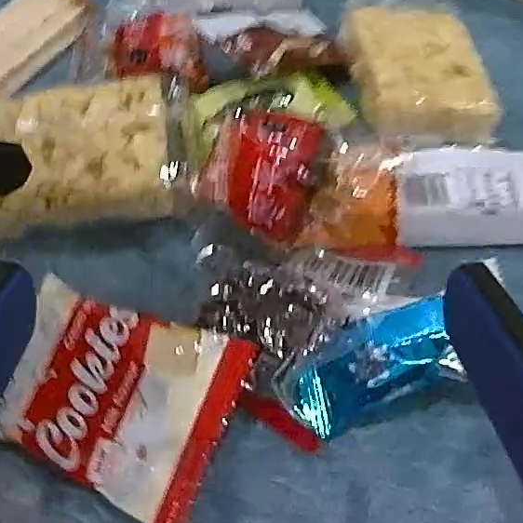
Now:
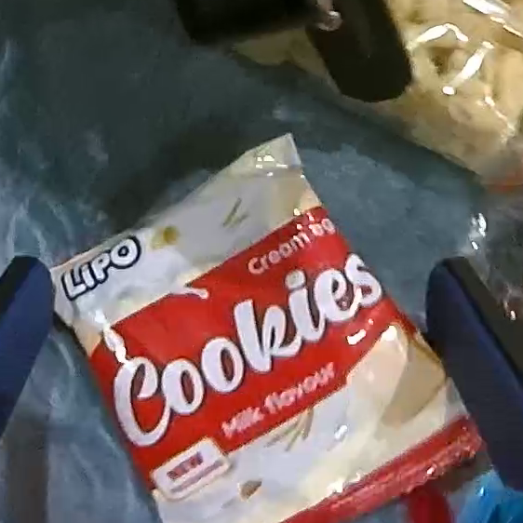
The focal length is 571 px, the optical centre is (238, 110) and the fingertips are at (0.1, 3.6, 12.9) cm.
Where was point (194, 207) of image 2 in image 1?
[32, 340]
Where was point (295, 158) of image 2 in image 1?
[58, 281]
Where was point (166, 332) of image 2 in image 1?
[47, 402]
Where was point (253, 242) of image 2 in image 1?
[61, 333]
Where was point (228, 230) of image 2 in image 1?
[46, 336]
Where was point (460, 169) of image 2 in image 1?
[165, 219]
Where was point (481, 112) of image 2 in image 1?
[131, 182]
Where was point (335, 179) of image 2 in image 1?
[93, 276]
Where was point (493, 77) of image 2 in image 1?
[133, 157]
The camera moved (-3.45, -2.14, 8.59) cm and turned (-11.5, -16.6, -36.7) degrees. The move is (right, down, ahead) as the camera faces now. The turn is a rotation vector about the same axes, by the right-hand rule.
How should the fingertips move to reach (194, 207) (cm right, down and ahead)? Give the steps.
Match in image 1: (32, 340)
Lens distortion: large, but it has little effect on this depth
Corrected for the turn = (32, 340) rotated by (11.5, 16.6, 36.7) degrees = (150, 110)
Disparity in y = 110 - 207 = -97 px
Pixels from centre = 110 - 110 = 0 px
Depth = (focal length · move down - pixels from centre · move ahead) / disparity = (571 · (-2.14) - 0 · 8.59) / (-97) = (-1221.94 - 0) / (-97) = -1221.94 / (-97) = 12.6 cm
Right of the camera = (x - centre x) · depth / focal length = (194 - 238) · 12.6 / 571 = -1.0 cm
Down from the camera = (y - centre y) · depth / focal length = (207 - 110) · 12.6 / 571 = 2.1 cm
From the fingertips = (right, down, depth) - fingertips = (-1.0, 2.1, 12.6) - (0.1, 3.6, 12.9) = (-1.1, -1.5, -0.3) cm
If I closed now, would that point be between the fingertips? maybe
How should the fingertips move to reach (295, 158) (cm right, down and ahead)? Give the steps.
Match in image 1: (58, 281)
Lens distortion: too large to triangulate
Depth by eye ≈ 12.4 cm
Right of the camera = (x - centre x) · depth / focal length = (295 - 238) · 12.4 / 571 = 1.2 cm
Down from the camera = (y - centre y) · depth / focal length = (158 - 110) · 12.4 / 571 = 1.0 cm
From the fingertips = (right, down, depth) - fingertips = (1.2, 1.0, 12.4) - (0.1, 3.6, 12.9) = (1.1, -2.6, -0.5) cm
If I closed now, would that point be between the fingertips? no
